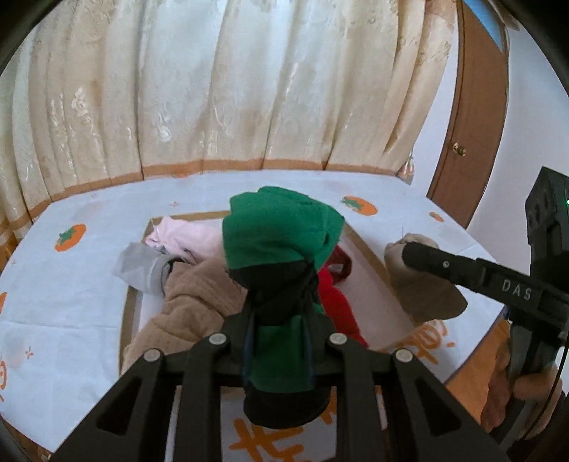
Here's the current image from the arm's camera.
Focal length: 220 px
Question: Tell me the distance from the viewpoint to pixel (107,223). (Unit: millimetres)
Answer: Approximately 324 millimeters.

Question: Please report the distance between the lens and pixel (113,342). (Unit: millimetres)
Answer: Approximately 169 millimeters.

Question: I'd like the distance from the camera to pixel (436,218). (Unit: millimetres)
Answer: Approximately 493 millimeters.

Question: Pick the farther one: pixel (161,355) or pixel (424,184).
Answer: Pixel (424,184).

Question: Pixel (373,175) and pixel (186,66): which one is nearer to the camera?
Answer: Pixel (186,66).

